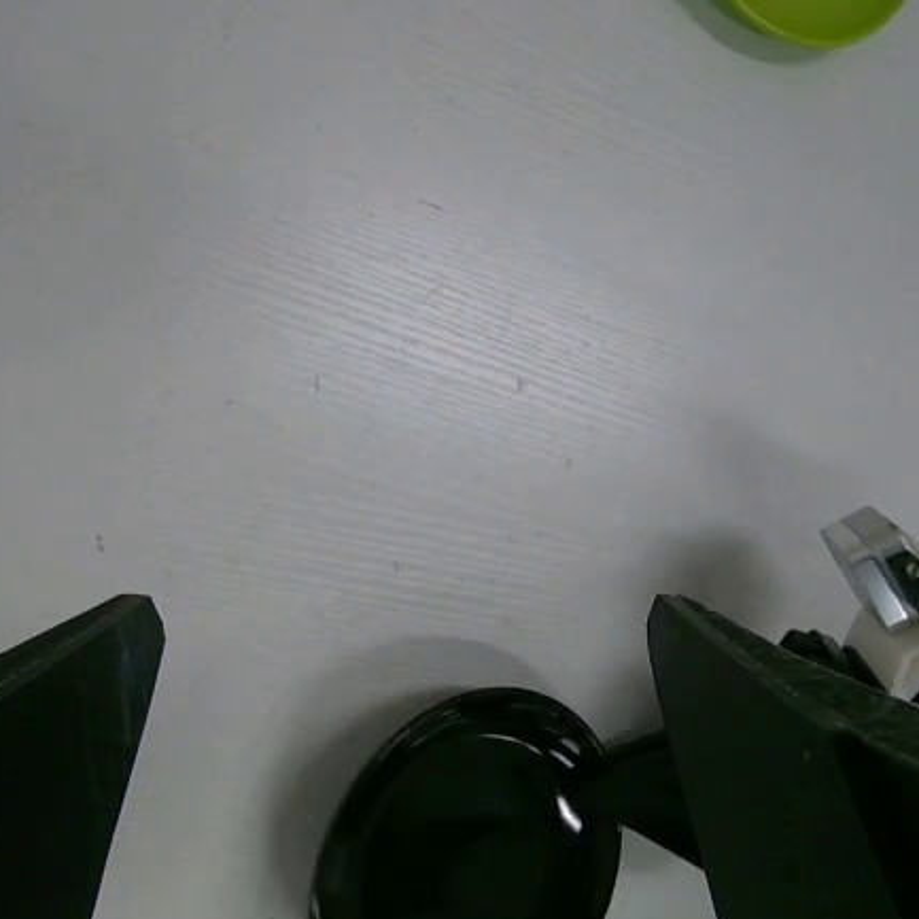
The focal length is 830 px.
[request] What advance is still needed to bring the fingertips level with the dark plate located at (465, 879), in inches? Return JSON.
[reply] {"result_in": 0.8}
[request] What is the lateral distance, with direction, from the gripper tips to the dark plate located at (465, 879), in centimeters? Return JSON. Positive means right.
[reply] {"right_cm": 2.0}
